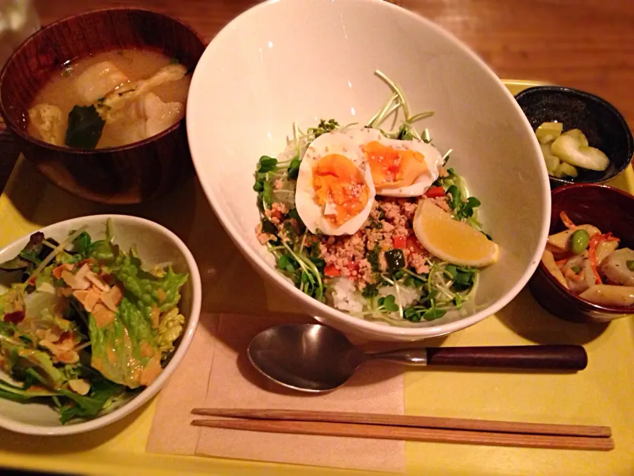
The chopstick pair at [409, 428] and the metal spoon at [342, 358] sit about 0.05 m from each other.
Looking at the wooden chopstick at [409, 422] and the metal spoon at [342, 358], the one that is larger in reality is the wooden chopstick.
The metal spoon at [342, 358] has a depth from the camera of 0.36 m.
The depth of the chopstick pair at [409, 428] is 0.34 m.
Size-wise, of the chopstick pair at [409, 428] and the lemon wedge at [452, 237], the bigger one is the chopstick pair.
